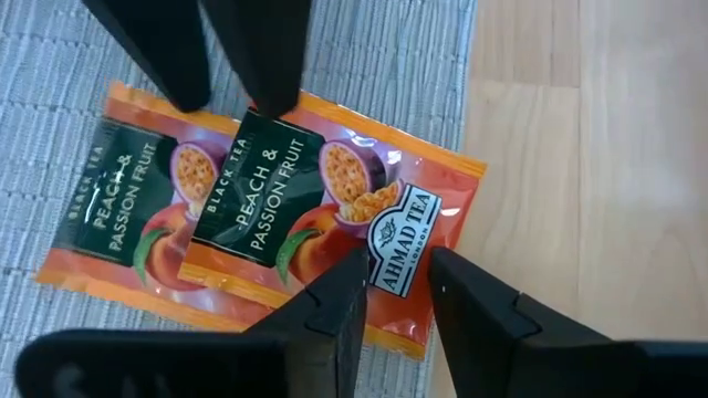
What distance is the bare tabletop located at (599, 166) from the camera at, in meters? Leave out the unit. 0.125
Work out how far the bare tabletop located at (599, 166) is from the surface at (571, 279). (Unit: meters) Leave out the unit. 0.041
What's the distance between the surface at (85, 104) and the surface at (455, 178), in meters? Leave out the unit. 0.132
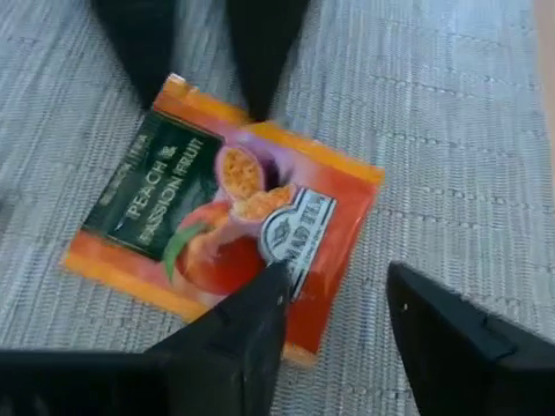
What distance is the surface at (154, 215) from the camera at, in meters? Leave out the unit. 0.122
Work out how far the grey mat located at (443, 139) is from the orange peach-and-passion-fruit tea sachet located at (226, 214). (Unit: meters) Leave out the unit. 0.099
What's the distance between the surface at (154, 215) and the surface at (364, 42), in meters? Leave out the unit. 0.123
